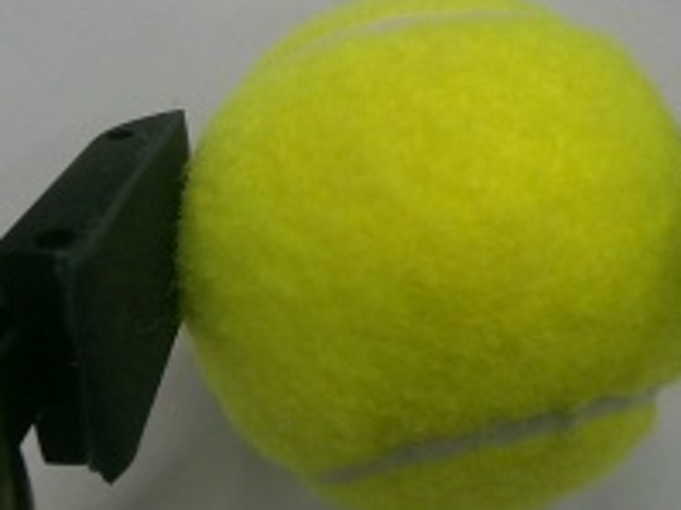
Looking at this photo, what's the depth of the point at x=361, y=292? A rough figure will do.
3 inches
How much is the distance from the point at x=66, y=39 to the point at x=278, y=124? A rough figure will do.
3 inches
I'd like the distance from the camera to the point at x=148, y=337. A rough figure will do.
4 inches
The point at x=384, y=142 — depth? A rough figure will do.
3 inches
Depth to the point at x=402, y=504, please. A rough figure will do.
4 inches
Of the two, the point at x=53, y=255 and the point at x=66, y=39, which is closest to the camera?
the point at x=53, y=255
